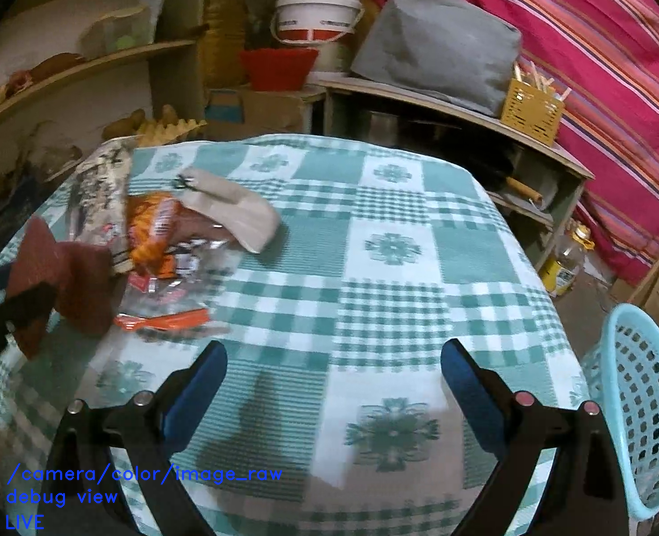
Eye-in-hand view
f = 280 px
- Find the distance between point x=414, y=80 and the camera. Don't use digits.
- Six hundred twenty-eight millimetres
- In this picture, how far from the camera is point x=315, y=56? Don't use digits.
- Six hundred five millimetres
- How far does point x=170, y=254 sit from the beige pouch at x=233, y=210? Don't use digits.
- Fifty-nine millimetres
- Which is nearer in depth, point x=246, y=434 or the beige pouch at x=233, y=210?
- Point x=246, y=434
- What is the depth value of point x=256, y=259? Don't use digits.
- Two hundred thirteen millimetres
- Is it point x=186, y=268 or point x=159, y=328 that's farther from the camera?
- Point x=186, y=268
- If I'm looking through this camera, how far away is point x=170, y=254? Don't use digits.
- One hundred sixty-two millimetres
